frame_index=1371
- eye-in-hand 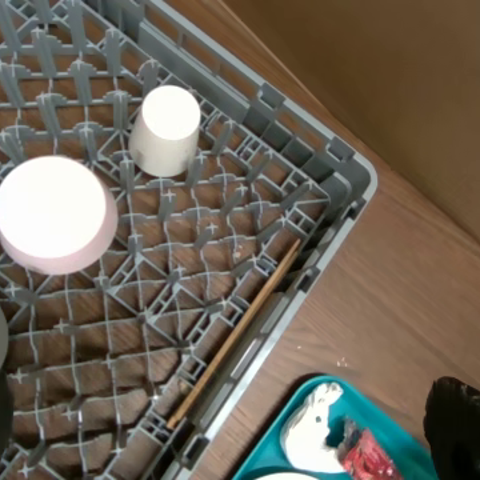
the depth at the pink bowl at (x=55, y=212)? Approximately 399 mm.
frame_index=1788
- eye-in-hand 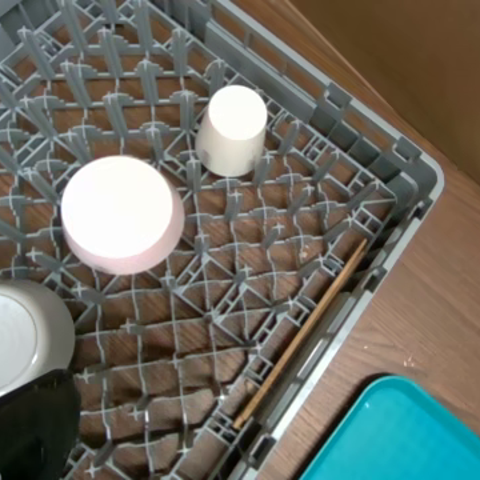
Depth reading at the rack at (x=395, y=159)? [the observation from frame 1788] Approximately 495 mm.
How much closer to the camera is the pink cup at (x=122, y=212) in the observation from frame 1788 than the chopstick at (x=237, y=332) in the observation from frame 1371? 81 mm.
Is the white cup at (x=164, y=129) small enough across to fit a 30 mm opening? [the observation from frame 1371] No.
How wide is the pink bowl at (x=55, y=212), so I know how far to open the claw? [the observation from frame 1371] Approximately 107 mm.
